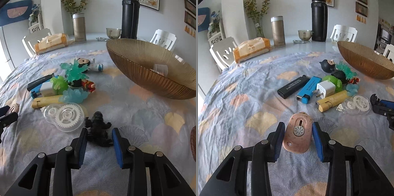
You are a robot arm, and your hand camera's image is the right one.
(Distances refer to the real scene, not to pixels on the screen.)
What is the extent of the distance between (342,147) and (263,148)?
0.067 metres

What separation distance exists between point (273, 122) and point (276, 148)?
0.080m

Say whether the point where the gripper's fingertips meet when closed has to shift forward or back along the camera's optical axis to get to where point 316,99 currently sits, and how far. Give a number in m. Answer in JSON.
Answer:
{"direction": "forward", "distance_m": 0.050}

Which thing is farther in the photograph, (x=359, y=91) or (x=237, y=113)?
(x=359, y=91)

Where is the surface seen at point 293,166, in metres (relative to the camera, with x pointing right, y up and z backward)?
(-0.004, -0.090, -0.098)

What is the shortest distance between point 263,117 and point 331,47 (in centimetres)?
53.1

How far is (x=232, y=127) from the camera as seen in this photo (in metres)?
0.139

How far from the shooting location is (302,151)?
9.7 centimetres

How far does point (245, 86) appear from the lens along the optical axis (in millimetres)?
225

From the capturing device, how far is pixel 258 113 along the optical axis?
0.161 meters

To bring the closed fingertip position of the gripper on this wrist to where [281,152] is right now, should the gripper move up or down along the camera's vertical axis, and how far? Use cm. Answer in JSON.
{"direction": "down", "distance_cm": 3.7}

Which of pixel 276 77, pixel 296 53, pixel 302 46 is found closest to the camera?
pixel 276 77

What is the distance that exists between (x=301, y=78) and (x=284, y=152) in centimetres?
16.0

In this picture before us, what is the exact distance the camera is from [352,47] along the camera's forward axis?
1.077 ft

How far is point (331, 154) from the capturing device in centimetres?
6.2

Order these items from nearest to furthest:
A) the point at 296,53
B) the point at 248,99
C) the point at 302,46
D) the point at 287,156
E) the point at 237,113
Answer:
the point at 287,156 < the point at 237,113 < the point at 248,99 < the point at 296,53 < the point at 302,46

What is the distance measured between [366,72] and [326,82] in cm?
15.6

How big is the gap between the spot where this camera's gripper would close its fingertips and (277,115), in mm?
46

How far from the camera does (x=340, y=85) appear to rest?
0.176 metres

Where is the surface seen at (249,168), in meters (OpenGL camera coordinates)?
(-0.069, -0.104, -0.095)

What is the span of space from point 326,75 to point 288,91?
4.91 inches

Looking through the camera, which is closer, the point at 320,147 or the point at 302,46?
the point at 320,147

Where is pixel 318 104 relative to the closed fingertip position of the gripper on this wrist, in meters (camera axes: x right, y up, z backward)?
(0.037, 0.028, -0.031)

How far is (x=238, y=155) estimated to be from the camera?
0.053m

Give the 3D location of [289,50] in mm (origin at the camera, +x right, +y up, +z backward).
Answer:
(-32, 231, -411)

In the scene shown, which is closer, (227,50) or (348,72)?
(348,72)

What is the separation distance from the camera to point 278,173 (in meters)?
0.091
